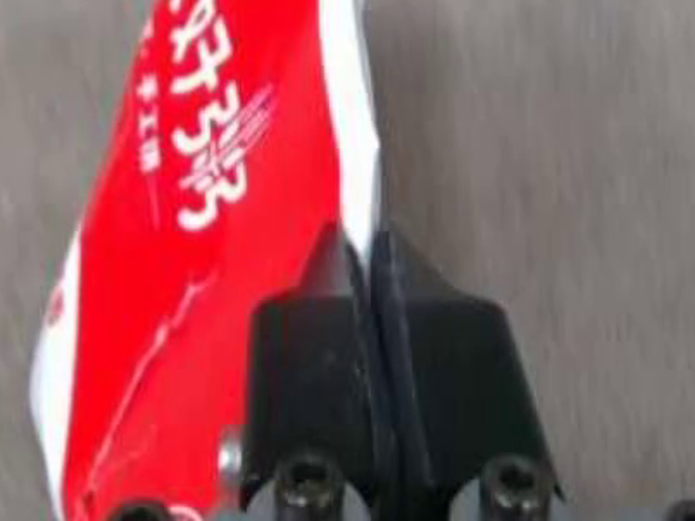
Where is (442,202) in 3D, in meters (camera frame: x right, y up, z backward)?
(0.025, 0.012, -0.236)

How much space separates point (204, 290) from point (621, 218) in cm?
12.4

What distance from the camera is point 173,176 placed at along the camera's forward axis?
0.18 meters

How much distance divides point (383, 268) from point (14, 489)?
117mm

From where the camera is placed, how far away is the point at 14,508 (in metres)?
0.20

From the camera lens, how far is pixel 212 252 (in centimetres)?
16.5

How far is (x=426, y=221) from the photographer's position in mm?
233

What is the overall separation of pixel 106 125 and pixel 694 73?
0.578 ft

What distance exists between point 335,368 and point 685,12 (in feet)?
0.66

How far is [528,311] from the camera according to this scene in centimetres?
22.0

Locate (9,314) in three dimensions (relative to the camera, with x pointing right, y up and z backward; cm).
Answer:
(-9.2, -1.1, -22.0)

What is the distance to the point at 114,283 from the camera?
182mm

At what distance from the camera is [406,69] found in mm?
258

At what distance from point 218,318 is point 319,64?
4.1cm

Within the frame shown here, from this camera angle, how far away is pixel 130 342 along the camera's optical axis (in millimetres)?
175

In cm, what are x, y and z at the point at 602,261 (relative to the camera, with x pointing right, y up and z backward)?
(6.7, 0.0, -22.7)

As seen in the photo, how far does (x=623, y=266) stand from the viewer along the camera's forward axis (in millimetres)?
226

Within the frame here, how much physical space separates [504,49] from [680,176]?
0.192ft
